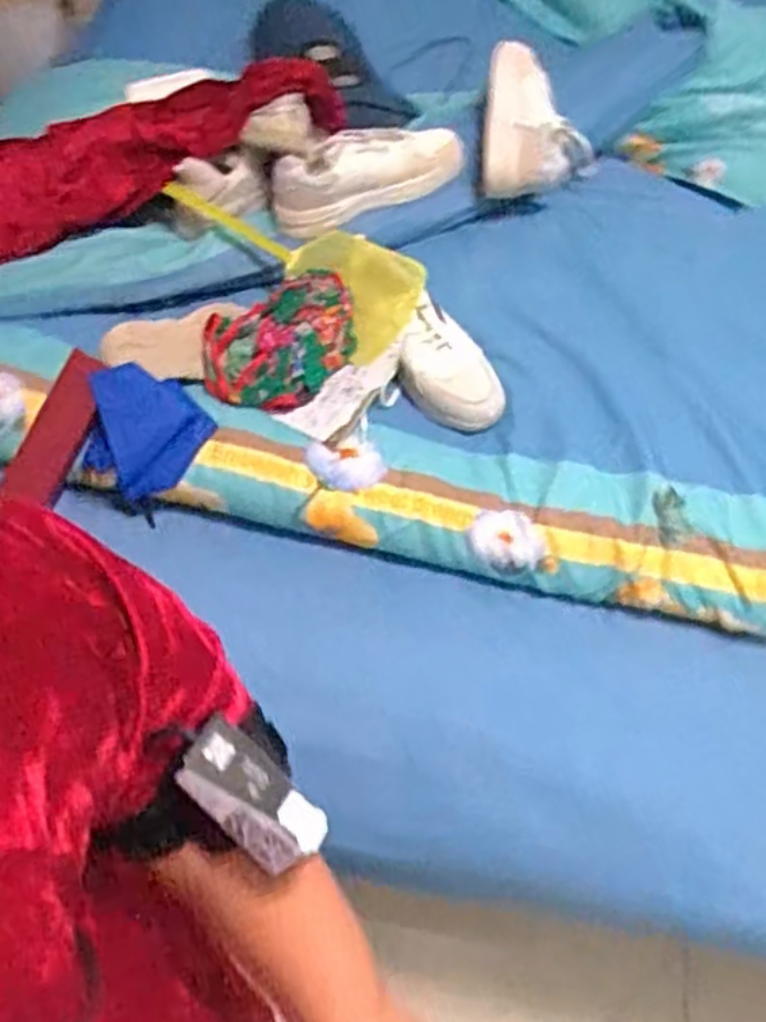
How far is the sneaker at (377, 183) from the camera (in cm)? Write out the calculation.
Edge pixels: (271, 206), (459, 137)
Physical size across the view ≈ 26.5 cm
Size in pixels = √((459 − 271)² + (206 − 137)²) = 200 px
Focal length ≈ 880 px
Distance from the camera = focal length × physical size / size in pixels = 880 × 26.5 / 200 = 116.6 cm
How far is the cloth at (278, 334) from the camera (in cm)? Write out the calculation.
Edge pixels: (202, 341), (356, 341)
Physical size across the view ≈ 17.6 cm
Size in pixels = 356 − 202 = 154 px
Distance from the camera = focal length × physical size / size in pixels = 880 × 17.6 / 154 = 100.6 cm
